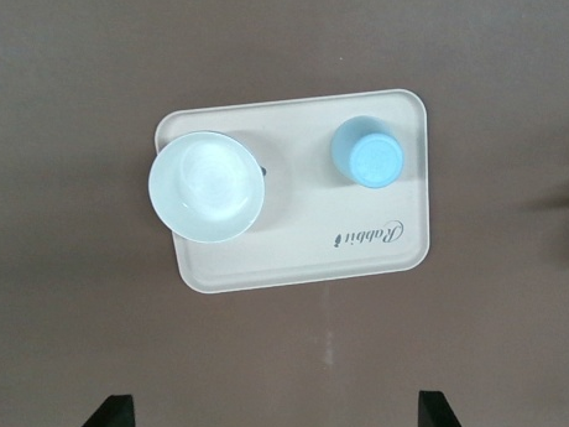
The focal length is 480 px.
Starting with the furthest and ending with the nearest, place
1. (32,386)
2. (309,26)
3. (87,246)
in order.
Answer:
(32,386) → (87,246) → (309,26)

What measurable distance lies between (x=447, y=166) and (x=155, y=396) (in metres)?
0.479

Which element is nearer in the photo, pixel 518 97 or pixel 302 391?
pixel 518 97

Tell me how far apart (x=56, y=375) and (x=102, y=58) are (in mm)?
401

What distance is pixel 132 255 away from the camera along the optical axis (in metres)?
0.585

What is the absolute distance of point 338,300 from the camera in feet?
2.001

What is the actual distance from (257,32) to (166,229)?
248 mm

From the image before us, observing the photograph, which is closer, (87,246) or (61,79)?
(61,79)

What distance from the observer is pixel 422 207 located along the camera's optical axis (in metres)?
0.577

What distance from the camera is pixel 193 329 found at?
61.4cm

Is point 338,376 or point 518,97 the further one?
point 338,376

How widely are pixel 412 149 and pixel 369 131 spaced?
0.341ft

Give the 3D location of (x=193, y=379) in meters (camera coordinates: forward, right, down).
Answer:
(0.634, -0.119, 0.219)

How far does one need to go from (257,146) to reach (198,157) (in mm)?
68

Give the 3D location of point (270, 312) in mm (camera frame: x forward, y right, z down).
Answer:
(611, -18, 126)

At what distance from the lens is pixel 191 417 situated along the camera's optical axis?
65.1 centimetres

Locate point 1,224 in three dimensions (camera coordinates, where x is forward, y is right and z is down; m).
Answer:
(0.569, -0.327, 0.013)

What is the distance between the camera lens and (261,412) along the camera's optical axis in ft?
2.140

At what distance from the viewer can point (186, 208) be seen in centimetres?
54.6

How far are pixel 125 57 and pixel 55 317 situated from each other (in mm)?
327

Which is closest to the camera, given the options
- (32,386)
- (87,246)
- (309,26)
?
(309,26)

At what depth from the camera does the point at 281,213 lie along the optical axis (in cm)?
57.5

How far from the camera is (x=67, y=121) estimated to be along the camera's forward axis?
54.0 centimetres
